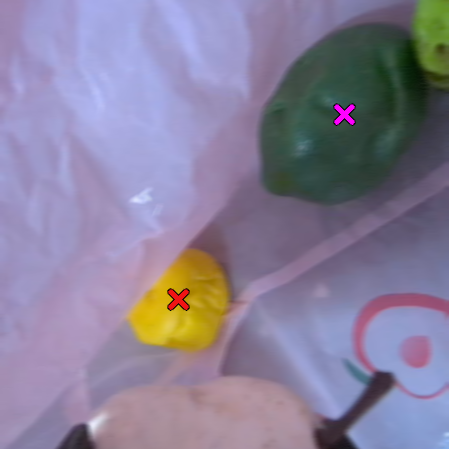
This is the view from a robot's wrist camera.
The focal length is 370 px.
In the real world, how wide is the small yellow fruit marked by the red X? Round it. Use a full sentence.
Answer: The estimated width of the small yellow fruit marked by the red X is 6 cm.
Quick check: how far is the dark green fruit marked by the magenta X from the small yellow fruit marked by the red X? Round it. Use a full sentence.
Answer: A straight line from the dark green fruit marked by the magenta X to the small yellow fruit marked by the red X would be 13 cm long.
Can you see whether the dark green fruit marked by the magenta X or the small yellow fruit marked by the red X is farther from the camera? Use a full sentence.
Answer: For the dark green fruit marked by the magenta X versus the small yellow fruit marked by the red X, the deeper object is the small yellow fruit.
